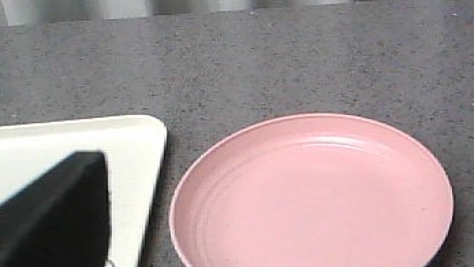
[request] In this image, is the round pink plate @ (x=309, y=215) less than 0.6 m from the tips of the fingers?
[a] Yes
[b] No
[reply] a
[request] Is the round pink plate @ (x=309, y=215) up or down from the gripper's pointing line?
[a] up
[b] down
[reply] b
